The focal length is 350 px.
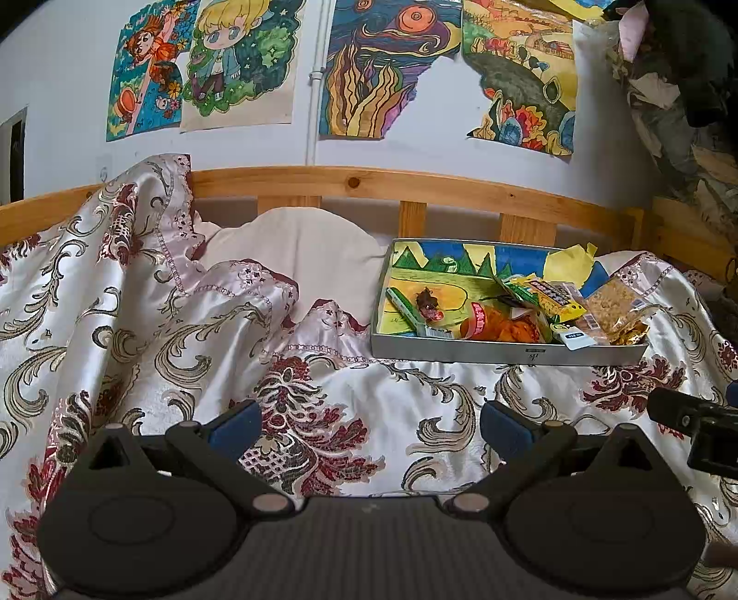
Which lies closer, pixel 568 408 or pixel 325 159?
pixel 568 408

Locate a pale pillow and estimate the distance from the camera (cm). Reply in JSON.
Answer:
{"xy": [295, 249], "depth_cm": 49.2}

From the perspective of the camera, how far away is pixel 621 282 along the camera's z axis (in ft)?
1.266

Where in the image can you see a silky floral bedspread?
[162,322]

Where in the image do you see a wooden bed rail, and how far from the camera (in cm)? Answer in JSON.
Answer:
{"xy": [369, 182], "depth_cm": 56.3}

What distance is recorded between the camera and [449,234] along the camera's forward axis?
608mm

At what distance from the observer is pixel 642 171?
1.836 ft

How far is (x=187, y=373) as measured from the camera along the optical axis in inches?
10.12

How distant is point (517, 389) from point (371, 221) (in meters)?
0.400

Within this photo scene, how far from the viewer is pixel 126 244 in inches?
10.94

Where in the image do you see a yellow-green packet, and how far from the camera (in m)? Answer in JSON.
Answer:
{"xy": [556, 299], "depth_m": 0.391}

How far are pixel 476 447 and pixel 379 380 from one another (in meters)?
0.120

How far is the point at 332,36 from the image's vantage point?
1.636 feet

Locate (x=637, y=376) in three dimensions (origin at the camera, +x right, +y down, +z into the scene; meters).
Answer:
(0.308, 0.065, 0.305)

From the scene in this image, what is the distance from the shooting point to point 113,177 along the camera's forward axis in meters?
0.608

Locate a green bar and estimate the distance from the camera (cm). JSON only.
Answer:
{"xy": [406, 306], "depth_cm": 43.7}

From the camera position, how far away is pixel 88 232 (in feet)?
1.034

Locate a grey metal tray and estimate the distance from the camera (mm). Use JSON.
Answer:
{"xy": [508, 355], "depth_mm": 357}

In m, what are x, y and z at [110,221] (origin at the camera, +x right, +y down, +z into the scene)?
(-0.289, -0.109, 0.285)

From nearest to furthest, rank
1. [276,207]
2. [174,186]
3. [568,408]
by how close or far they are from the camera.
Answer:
1. [568,408]
2. [174,186]
3. [276,207]

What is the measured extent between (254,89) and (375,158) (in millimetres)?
294

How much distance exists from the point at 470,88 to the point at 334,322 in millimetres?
536

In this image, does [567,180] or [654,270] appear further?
[567,180]
